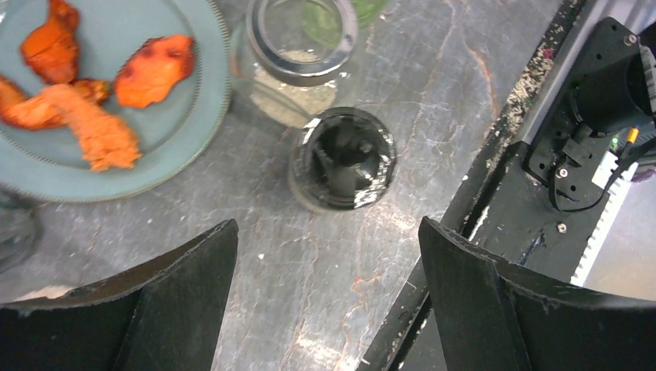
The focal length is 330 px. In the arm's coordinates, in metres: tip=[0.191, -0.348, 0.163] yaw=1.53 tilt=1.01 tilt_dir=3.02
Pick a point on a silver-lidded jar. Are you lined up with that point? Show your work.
Silver-lidded jar: at (297, 53)
Where the gripper would land if lowered straight down: (308, 229)
Gap right in the image: about -0.013 m
Gap up in the image: about 0.107 m
Image right, in the arm's axes = (cos(yaw), sin(yaw)) = (cos(1.53), sin(1.53)) = (0.041, 0.999)
Image up, in the arm's axes = (-sin(yaw), cos(yaw)) = (-0.999, 0.041)
Move = gap right * image right + gap up * image up = -0.013 * (0.041, 0.999) + 0.107 * (-0.999, 0.041) = (-0.107, -0.009) m
Target = tip + move = (0.191, -0.348) + (-0.107, -0.009) = (0.084, -0.357) m
Length of the move = sqrt((-0.107)^2 + (-0.009)^2) = 0.107 m
Lined up (within 0.02 m)? 0.107 >= 0.02, so no
